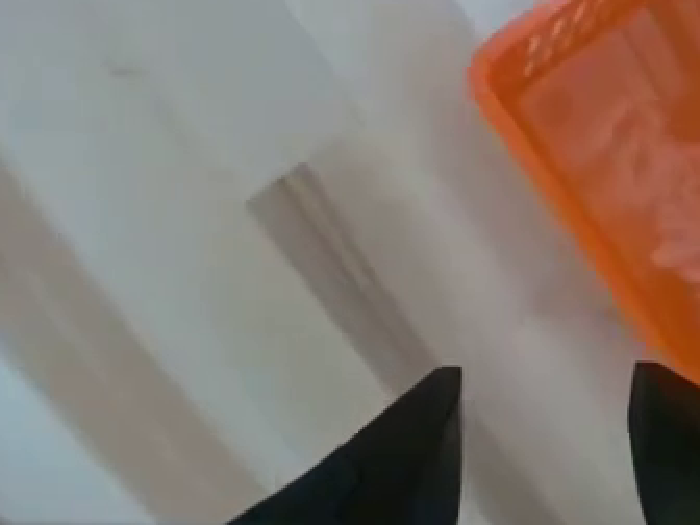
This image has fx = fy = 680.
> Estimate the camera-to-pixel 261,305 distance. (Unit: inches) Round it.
9
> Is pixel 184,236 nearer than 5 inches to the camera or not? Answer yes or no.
no
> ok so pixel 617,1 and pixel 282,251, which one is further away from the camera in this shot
pixel 282,251
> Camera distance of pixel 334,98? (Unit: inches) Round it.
8
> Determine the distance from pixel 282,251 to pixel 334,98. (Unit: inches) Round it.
2
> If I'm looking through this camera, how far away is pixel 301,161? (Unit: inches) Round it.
9
